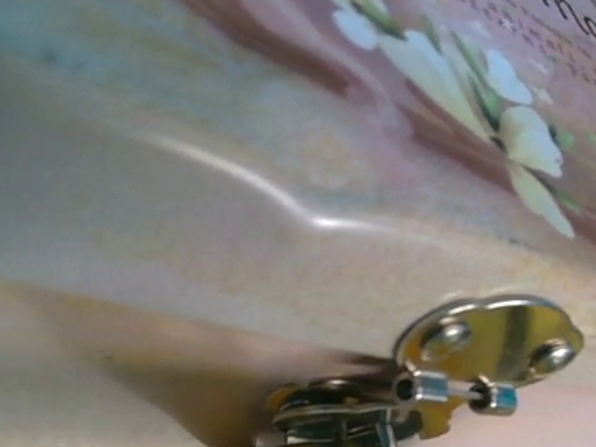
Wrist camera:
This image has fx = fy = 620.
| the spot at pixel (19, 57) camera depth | 37 mm. |
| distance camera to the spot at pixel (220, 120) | 43 mm. |
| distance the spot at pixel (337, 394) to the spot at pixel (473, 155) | 32 mm. |
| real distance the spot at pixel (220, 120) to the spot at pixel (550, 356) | 43 mm. |
